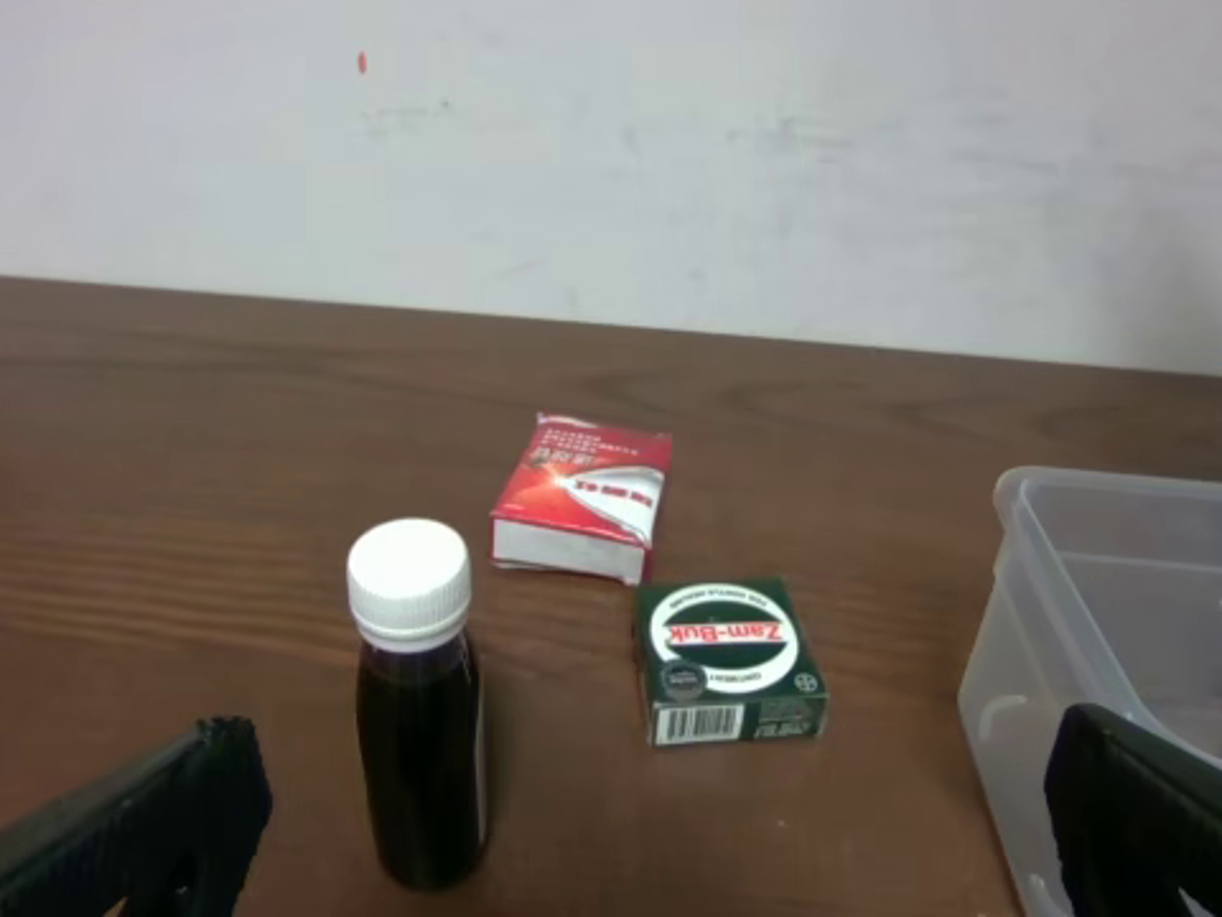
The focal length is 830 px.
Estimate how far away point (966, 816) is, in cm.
28.1
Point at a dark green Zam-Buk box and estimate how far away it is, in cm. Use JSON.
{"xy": [737, 689], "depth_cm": 29.0}
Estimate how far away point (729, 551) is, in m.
0.397
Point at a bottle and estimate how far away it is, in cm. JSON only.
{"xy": [418, 696], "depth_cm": 20.7}
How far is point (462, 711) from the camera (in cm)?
21.9
